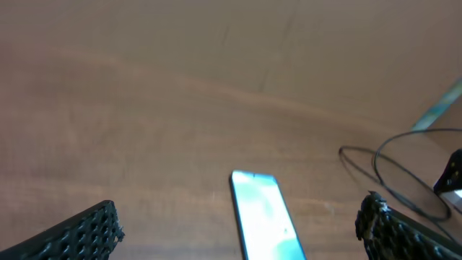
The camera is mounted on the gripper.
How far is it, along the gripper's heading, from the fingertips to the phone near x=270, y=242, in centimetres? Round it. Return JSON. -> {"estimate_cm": 12}
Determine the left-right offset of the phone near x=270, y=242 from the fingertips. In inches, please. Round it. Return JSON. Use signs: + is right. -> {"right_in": 2}
